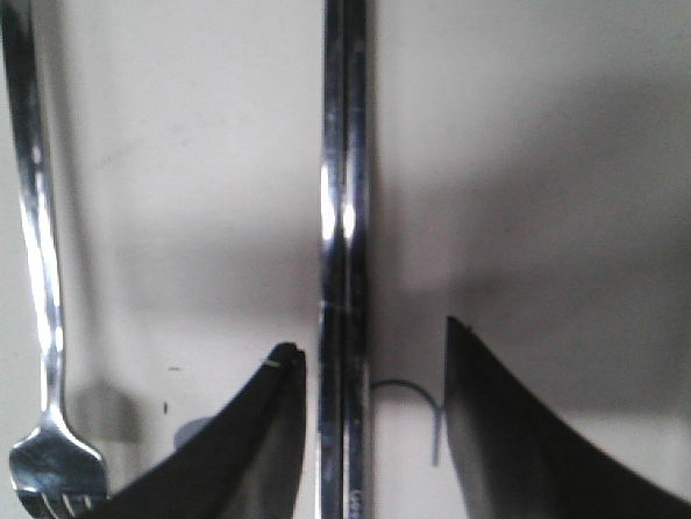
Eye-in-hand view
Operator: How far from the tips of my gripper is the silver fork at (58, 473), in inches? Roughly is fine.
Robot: 3
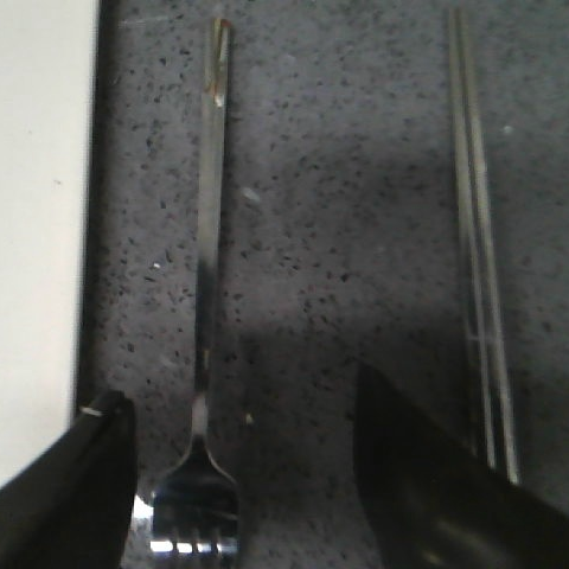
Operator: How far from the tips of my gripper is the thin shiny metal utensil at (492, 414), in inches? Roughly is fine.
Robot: 4
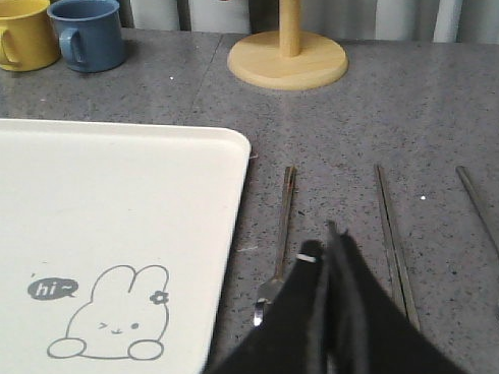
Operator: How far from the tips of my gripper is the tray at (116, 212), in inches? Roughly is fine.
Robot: 13
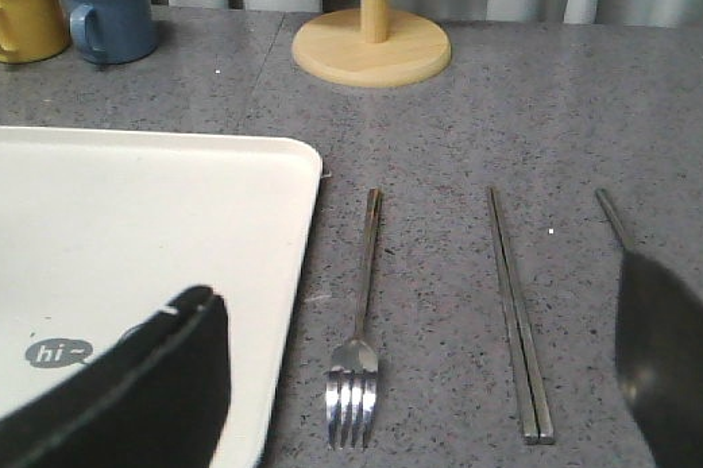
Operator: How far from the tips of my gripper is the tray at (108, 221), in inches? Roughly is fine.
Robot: 14
